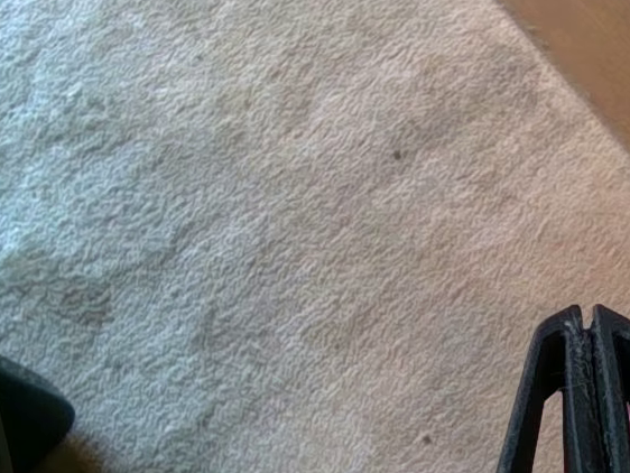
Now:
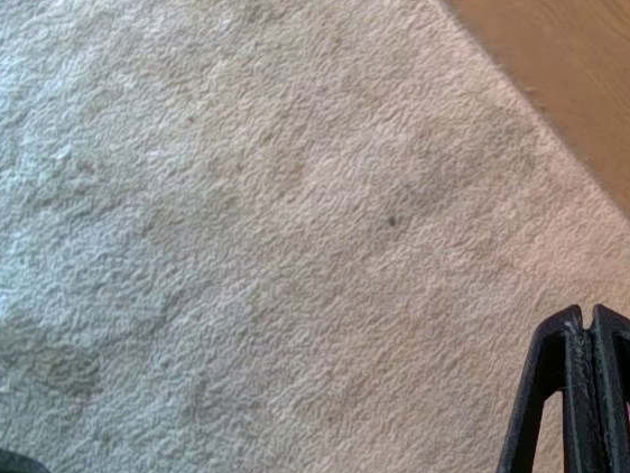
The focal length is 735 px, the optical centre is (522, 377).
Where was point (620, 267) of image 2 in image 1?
[621, 199]
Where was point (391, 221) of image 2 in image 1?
[396, 155]
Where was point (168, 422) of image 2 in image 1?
[178, 349]
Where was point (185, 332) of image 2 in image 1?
[194, 262]
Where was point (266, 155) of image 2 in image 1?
[273, 91]
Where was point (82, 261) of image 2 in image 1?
[93, 195]
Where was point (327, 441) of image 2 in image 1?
[334, 367]
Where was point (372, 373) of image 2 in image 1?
[378, 302]
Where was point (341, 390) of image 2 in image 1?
[348, 319]
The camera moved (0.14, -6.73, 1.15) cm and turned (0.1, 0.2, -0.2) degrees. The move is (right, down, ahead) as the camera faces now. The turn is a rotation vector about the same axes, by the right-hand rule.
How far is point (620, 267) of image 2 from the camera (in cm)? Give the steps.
Same point in image 1: (621, 199)
Lens distortion: small
Without the rotation = (621, 199) rotated by (-0.1, -0.2, 0.2) degrees = (619, 201)
Shift in y = 201 - 267 = -66 px
Pixels from centre = 201 - 377 = -176 px
Depth = (focal length · move down - pixels from centre · move ahead) / shift = (735 · (-6.73) - (-176) · 1.15) / (-66) = (-4946.55 - (-202.4)) / (-66) = -4744.15 / (-66) = 71.9 cm
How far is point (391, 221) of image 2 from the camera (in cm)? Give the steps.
Same point in image 1: (396, 155)
Lens distortion: small
Without the rotation = (396, 155) rotated by (-0.1, -0.2, 0.2) degrees = (394, 156)
Shift in y = 156 - 221 = -65 px
Pixels from centre = 156 - 377 = -221 px
Depth = (focal length · move down - pixels from centre · move ahead) / shift = (735 · (-6.73) - (-221) · 1.15) / (-65) = (-4946.55 - (-254.15)) / (-65) = -4692.4 / (-65) = 72.2 cm
